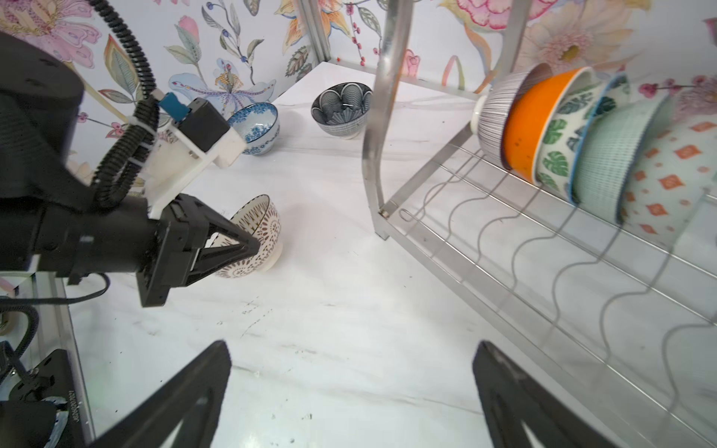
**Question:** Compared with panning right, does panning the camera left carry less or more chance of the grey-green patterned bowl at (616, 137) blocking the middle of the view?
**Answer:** Less

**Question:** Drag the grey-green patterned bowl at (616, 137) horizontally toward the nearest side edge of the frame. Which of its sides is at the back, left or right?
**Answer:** Left

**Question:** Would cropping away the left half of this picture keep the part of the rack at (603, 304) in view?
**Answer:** Yes

